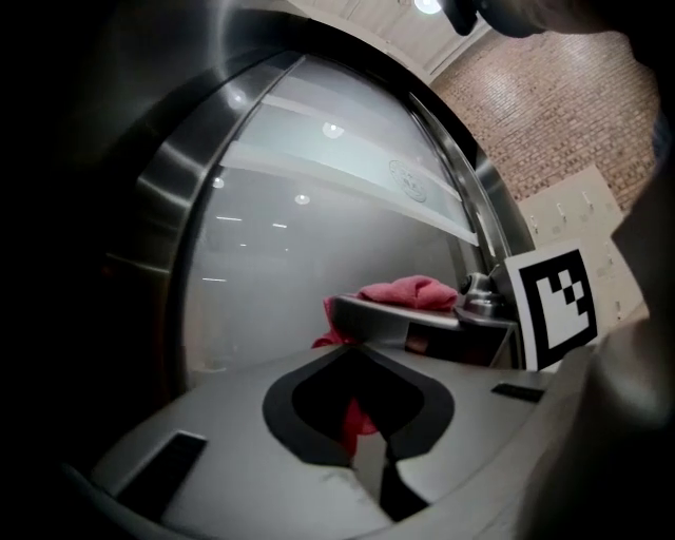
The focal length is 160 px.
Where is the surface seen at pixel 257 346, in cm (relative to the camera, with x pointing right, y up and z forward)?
(-8.5, -7.8, 13.9)

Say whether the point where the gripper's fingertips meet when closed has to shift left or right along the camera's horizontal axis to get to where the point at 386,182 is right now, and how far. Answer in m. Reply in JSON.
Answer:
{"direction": "right", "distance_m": 0.079}

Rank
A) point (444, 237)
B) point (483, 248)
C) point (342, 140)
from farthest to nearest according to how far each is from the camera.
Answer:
point (483, 248) → point (444, 237) → point (342, 140)

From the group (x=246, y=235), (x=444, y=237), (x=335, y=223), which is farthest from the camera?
(x=444, y=237)

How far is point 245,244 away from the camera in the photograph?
0.14m

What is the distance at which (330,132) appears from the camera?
0.838ft

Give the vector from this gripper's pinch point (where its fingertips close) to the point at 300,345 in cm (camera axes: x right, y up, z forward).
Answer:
(-5.2, -2.6, 4.1)

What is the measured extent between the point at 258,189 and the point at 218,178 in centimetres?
4.9

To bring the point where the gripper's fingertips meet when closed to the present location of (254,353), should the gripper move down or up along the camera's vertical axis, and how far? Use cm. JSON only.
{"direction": "down", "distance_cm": 3.1}

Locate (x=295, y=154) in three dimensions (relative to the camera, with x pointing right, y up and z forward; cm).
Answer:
(-6.9, 16.7, 19.9)

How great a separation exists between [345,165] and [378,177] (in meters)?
0.07

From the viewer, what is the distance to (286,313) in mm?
153

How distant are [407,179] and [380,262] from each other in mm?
261

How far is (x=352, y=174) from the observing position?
24.6 centimetres

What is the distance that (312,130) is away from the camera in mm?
233

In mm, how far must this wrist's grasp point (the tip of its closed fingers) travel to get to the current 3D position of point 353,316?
19

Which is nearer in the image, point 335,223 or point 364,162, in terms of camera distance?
point 335,223

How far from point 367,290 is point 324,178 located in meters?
0.18

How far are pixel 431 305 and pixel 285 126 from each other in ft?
1.08

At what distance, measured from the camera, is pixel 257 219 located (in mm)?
155

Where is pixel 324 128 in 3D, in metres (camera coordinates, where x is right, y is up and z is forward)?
(-0.036, 0.275, 0.251)

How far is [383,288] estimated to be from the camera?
0.12 m

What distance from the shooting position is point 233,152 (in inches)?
6.00

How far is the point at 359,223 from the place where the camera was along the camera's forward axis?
0.22 metres

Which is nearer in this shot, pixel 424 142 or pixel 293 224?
pixel 293 224

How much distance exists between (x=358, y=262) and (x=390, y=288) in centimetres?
9.0

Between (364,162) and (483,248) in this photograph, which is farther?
(483,248)
